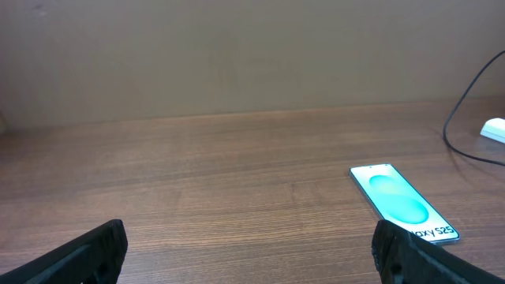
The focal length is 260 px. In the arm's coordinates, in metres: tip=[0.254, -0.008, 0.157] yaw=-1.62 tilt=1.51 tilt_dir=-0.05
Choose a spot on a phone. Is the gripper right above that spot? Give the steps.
Phone: at (400, 205)
Spot straight below the gripper: below the image
Gap right in the image ≈ 0.182 m
Gap up in the image ≈ 0.174 m
Image right, in the arm's axes = (cos(yaw), sin(yaw)) = (cos(-1.62), sin(-1.62)) = (-0.049, -0.999)
Image up, in the arm's axes = (-sin(yaw), cos(yaw)) = (0.999, -0.049)
Move = gap right × image right + gap up × image up = 0.182 × (-0.049, -0.999) + 0.174 × (0.999, -0.049) = (0.165, -0.190) m
New position = tip + move = (0.254, -0.008) + (0.165, -0.190) = (0.419, -0.198) m
Length of the move = √(0.165² + (-0.190)²) = 0.252 m
Lined up (within 0.02 m)? 0.252 ≥ 0.02, so no
